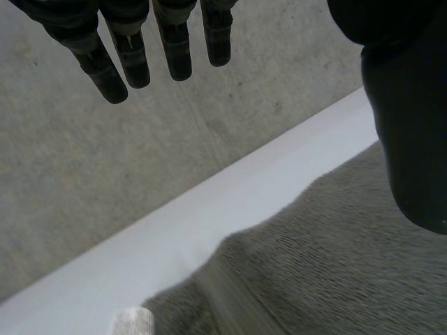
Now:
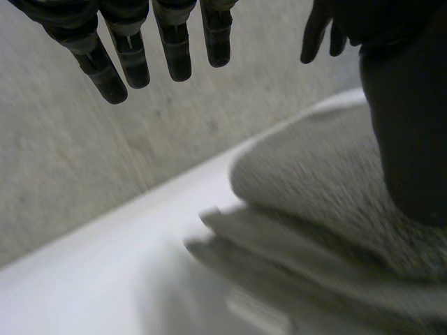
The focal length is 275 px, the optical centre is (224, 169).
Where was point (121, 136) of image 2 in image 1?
[201, 119]
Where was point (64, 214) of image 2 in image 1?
[158, 189]
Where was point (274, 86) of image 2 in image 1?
[332, 65]
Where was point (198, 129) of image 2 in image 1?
[265, 109]
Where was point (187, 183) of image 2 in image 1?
[265, 158]
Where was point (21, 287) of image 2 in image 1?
[150, 245]
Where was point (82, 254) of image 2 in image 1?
[193, 218]
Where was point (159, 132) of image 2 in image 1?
[232, 113]
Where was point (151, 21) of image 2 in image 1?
hidden
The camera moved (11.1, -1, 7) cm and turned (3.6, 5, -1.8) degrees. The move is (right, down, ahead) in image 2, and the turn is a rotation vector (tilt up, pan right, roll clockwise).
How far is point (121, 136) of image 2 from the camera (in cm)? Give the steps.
Same point in image 1: (201, 119)
Lens distortion: small
Corrected for the turn = (201, 119) rotated by (-3.6, -5, 1.8) degrees = (178, 135)
Disparity in x = 178 − 121 = 57 px
Pixels from centre = 178 − 224 = -46 px
Depth = (focal length × move right − pixels from centre × move ahead) ÷ disparity = (275 × 11.1 − (-46) × 7) ÷ 57 = (3052.5 − (-322)) ÷ 57 = 3374.5 ÷ 57 = 59.2 cm
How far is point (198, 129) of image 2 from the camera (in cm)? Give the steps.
Same point in image 1: (265, 109)
Lens distortion: small
Corrected for the turn = (265, 109) rotated by (-3.6, -5, 1.8) degrees = (242, 128)
Disparity in x = 242 − 198 = 44 px
Pixels from centre = 242 − 224 = 18 px
Depth = (focal length × move right − pixels from centre × move ahead) ÷ disparity = (275 × 11.1 − 18 × 7) ÷ 44 = (3052.5 − 126) ÷ 44 = 2926.5 ÷ 44 = 66.5 cm
